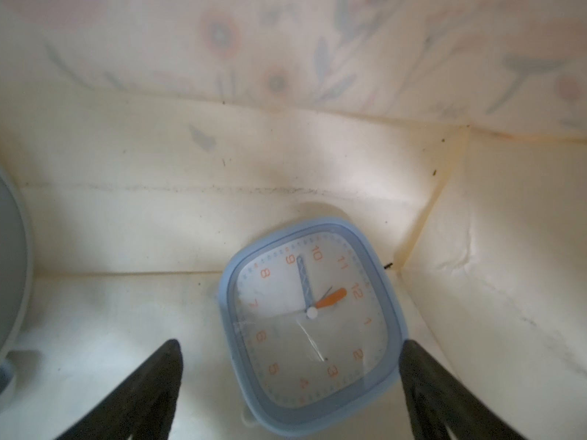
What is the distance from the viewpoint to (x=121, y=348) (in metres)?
0.15

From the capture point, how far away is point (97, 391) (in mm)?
141

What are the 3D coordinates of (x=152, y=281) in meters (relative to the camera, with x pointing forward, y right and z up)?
(0.170, -0.098, -0.039)

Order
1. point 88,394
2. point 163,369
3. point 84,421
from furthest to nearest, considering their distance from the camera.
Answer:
point 88,394, point 163,369, point 84,421

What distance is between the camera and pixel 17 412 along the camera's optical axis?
132mm

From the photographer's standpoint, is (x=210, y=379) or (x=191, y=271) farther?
(x=191, y=271)

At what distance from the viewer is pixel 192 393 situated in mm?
148

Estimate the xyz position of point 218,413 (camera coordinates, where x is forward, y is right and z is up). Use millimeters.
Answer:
(147, -44, -106)

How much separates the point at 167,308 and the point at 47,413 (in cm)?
7.2

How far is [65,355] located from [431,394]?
0.19 meters

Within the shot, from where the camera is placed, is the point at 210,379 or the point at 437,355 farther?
the point at 437,355

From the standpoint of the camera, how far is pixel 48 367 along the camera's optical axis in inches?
5.56

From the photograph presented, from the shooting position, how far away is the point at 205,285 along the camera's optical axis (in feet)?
0.57

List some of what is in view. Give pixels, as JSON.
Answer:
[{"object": "blue alarm clock", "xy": [312, 320]}, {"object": "canvas bag", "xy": [514, 267]}]

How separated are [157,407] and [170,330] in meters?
0.09

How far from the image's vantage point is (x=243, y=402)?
0.495 feet

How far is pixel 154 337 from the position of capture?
6.16 inches
